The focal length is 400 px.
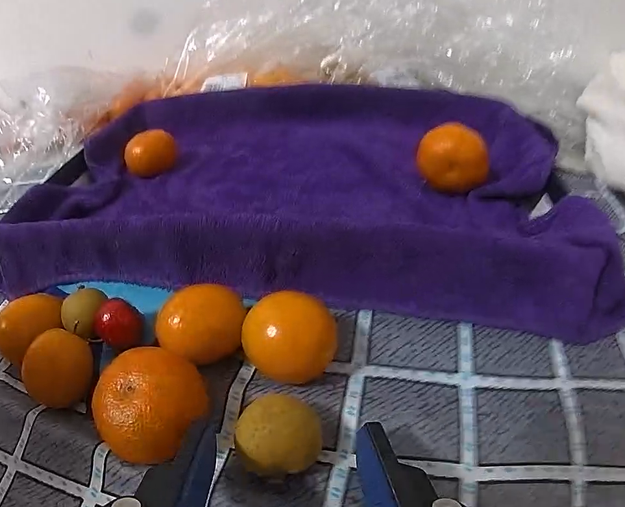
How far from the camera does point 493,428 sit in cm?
12.0

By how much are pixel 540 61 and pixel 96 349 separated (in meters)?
0.455

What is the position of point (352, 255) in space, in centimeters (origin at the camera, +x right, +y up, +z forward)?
(1.6, 0.0, 15.8)

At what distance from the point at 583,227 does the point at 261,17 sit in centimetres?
39.0

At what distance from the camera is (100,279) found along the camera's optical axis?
188 mm

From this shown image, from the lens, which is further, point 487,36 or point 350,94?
point 487,36

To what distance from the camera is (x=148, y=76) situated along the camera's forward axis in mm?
438

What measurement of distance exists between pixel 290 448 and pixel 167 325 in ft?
0.221

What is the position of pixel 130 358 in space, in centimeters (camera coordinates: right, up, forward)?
(-6.1, -3.3, 12.1)

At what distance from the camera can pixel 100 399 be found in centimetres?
11.2

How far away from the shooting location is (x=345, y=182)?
0.245m

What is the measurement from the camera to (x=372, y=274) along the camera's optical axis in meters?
0.160

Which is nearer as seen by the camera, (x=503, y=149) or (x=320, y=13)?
(x=503, y=149)

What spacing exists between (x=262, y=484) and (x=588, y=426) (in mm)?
122

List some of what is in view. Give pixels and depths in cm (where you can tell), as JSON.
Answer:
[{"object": "purple towel", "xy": [311, 214]}, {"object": "counter", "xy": [505, 441], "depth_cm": 11.5}, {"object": "small yellow fruit", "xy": [278, 436], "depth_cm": 10.3}]

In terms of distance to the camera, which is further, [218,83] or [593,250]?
[218,83]

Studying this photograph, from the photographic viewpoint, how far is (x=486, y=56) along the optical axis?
35.5cm

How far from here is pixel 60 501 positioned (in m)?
0.101
